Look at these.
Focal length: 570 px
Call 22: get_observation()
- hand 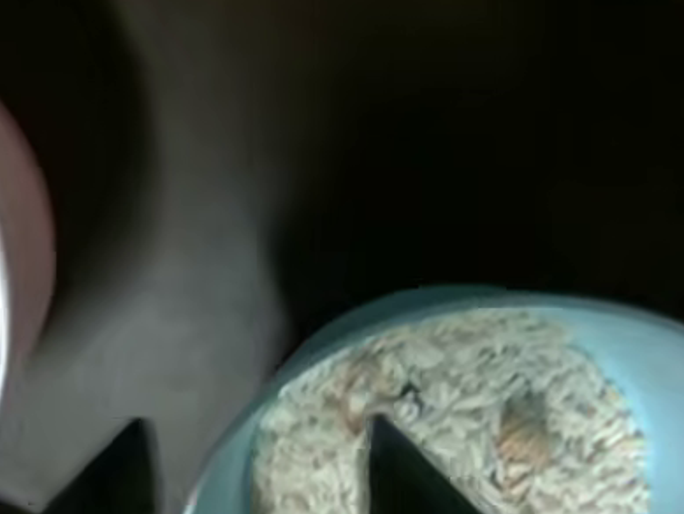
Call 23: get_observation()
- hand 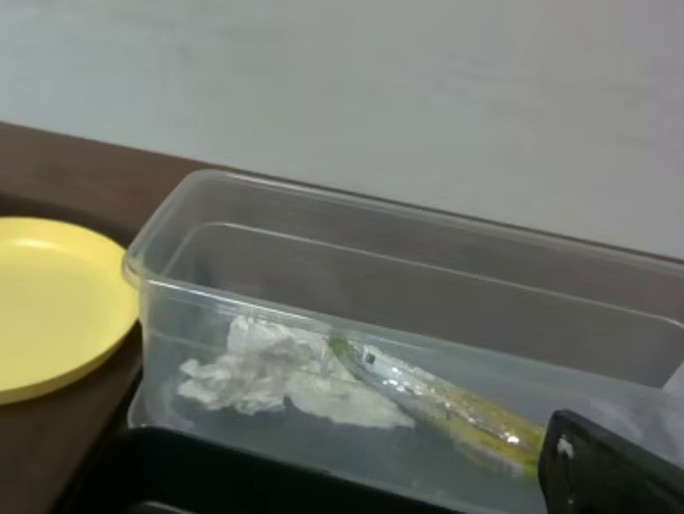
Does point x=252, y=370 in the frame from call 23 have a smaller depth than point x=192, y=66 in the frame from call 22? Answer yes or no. No
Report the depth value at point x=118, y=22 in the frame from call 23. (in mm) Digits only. 552
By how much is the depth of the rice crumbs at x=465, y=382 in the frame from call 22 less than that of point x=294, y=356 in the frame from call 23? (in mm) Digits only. 118
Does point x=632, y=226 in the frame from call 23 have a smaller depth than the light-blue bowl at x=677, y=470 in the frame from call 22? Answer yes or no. No
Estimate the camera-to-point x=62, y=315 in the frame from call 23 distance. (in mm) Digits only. 344
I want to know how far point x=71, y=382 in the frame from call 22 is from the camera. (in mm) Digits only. 145
